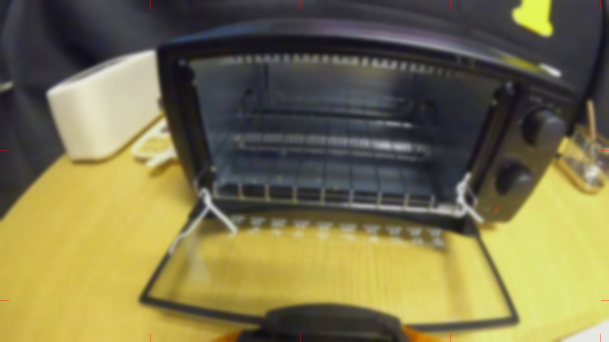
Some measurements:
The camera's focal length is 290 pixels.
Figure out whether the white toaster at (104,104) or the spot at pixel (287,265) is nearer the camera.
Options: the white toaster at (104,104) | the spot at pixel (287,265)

the spot at pixel (287,265)

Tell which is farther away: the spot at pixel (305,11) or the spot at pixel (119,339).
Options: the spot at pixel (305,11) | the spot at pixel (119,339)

the spot at pixel (305,11)

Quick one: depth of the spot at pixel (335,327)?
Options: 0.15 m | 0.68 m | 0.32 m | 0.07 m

0.15 m

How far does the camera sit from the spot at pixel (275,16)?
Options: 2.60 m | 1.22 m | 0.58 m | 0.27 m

0.58 m

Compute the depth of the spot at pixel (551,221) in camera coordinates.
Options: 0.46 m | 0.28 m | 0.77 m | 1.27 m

0.28 m

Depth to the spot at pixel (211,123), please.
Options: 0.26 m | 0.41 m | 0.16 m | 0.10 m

0.26 m

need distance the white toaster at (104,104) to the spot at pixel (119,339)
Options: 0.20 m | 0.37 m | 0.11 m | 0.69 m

0.37 m

